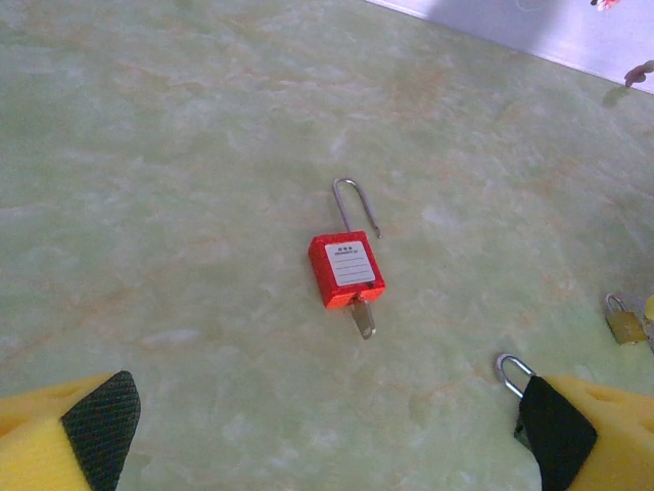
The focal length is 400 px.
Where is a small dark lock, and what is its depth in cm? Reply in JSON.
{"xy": [511, 370], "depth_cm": 28.0}
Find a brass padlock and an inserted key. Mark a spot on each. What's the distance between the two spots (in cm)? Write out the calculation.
Brass padlock: pixel (623, 324), depth: about 32.0 cm
Inserted key: pixel (363, 319), depth: about 26.2 cm
Gap across the image: about 21.6 cm
Depth gap = 32.0 - 26.2 = 5.8 cm
Total distance = sqrt(gap across the image^2 + depth gap^2) = sqrt(21.6^2 + 5.8^2) = 22.4 cm
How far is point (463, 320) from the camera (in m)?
0.290
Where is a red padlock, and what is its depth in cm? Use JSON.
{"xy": [347, 270], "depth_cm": 26.0}
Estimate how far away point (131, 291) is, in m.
0.236
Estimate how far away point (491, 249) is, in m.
0.334
